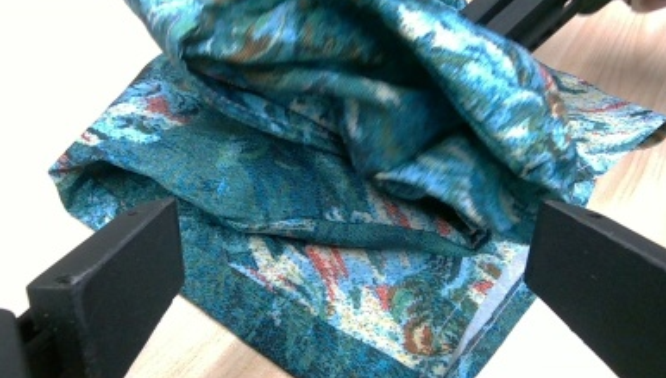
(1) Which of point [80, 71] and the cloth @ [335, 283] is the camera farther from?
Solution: Point [80, 71], by depth.
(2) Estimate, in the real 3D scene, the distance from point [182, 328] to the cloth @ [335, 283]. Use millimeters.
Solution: 52 millimeters or so.
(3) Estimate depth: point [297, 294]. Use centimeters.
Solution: I'd estimate 12.8 centimeters.
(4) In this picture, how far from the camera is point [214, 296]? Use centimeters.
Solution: I'd say 12.4 centimeters.
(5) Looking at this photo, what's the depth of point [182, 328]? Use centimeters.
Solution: Depth: 11.7 centimeters.
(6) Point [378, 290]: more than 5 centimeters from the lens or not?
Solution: Yes.
